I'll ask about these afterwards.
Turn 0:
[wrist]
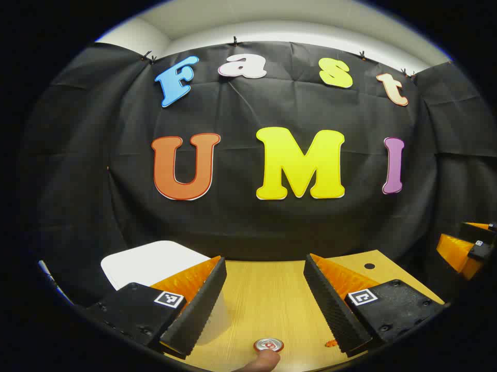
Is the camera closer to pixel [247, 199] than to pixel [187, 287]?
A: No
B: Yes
A: No
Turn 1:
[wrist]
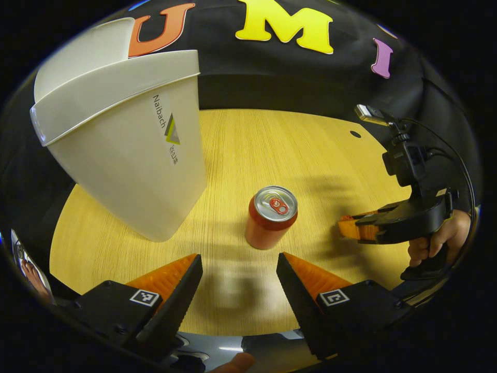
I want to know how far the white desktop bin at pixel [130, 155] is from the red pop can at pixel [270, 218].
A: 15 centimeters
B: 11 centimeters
A: 15 centimeters
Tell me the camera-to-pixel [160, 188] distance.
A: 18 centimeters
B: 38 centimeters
A: 18 centimeters
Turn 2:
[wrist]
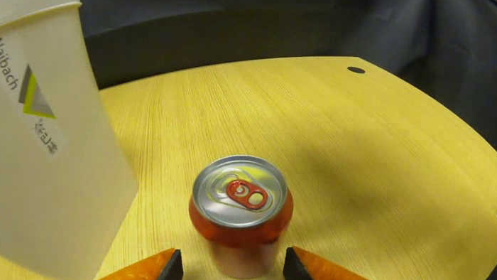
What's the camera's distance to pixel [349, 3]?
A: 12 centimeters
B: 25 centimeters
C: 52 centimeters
C: 52 centimeters
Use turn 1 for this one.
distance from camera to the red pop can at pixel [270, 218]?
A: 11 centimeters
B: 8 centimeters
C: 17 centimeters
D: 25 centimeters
C: 17 centimeters
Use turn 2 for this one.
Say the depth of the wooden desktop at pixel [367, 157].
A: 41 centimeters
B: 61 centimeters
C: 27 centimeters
C: 27 centimeters
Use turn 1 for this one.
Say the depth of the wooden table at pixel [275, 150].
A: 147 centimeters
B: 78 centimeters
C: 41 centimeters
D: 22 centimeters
C: 41 centimeters
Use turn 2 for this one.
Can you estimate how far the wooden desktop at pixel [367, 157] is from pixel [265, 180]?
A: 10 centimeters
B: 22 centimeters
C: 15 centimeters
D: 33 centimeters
B: 22 centimeters
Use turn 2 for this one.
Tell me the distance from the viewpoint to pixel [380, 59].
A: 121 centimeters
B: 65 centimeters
B: 65 centimeters
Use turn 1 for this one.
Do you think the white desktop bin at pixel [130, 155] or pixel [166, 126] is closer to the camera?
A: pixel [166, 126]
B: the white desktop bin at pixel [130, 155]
B: the white desktop bin at pixel [130, 155]
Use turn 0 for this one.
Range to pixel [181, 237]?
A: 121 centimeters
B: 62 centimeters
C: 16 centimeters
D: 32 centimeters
B: 62 centimeters
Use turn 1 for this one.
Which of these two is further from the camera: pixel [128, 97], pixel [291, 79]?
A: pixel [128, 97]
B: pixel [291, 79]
B: pixel [291, 79]
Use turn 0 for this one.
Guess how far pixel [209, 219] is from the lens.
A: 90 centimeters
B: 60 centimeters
B: 60 centimeters
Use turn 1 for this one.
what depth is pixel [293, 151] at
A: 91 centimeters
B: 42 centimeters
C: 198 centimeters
B: 42 centimeters
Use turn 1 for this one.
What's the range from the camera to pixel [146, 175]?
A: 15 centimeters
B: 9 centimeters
A: 15 centimeters
